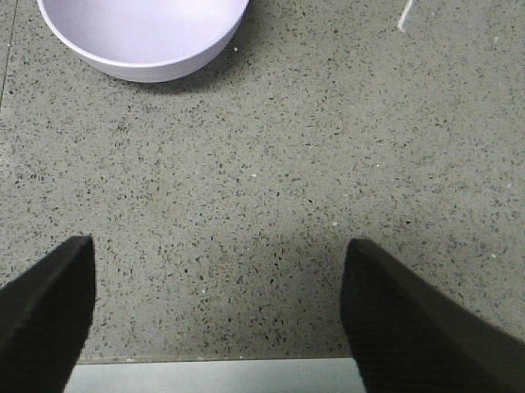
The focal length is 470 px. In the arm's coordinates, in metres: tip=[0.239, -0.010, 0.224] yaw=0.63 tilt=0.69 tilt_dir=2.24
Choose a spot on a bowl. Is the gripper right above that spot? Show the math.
Bowl: pixel (146, 11)
Going straight down, the gripper lands at: (224, 292)
Gap right in the image ≈ -0.058 m
Gap up in the image ≈ 0.196 m
Image right, in the arm's axes = (cos(yaw), sin(yaw)) = (cos(0.63), sin(0.63)) = (0.808, 0.589)
Image up, in the arm's axes = (-sin(yaw), cos(yaw)) = (-0.589, 0.808)
Move = gap right * image right + gap up * image up = -0.058 * (0.808, 0.589) + 0.196 * (-0.589, 0.808) = (-0.162, 0.124) m
New position = tip + move = (0.239, -0.010) + (-0.162, 0.124) = (0.077, 0.114) m
Distance to move = sqrt((-0.162)^2 + 0.124^2) = 0.204 m
Lined up (within 0.02 m)? 0.204 >= 0.02, so no
